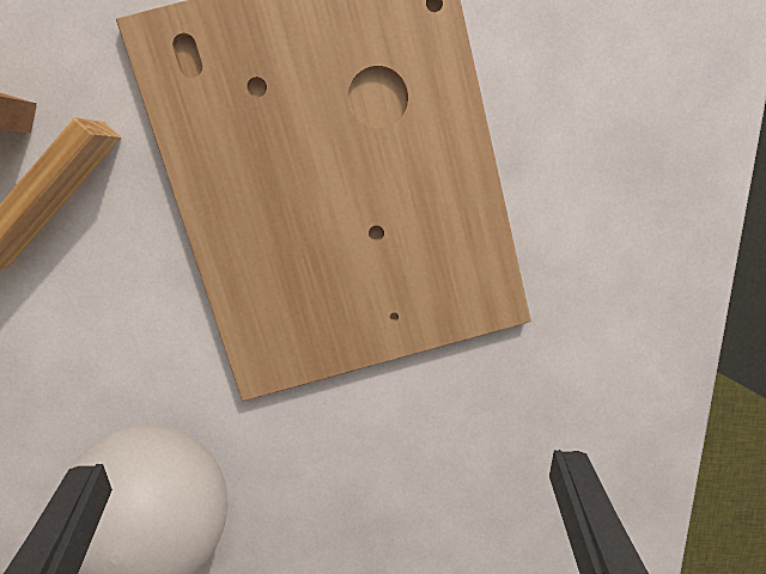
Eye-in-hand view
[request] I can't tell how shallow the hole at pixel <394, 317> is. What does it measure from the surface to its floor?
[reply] 0.4 centimeters
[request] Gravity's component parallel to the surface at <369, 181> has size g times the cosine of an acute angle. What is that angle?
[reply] 90 degrees
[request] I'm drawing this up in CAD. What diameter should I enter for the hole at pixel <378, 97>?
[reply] 2.5 centimeters
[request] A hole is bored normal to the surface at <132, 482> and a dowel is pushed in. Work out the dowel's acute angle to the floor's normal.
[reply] 50 degrees
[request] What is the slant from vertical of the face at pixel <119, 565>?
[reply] 83 degrees
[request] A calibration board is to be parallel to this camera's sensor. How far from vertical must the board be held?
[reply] 78 degrees
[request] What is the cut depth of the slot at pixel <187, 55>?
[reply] 0.6 centimeters
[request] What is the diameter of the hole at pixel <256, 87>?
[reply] 0.8 centimeters
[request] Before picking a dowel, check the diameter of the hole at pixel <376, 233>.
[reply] 0.7 centimeters
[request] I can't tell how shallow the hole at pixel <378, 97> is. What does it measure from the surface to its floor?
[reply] 0.6 centimeters
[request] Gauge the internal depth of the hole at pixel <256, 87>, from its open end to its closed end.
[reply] 0.6 centimeters
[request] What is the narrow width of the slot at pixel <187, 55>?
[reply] 0.9 centimeters
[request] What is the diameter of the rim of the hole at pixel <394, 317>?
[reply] 0.4 centimeters
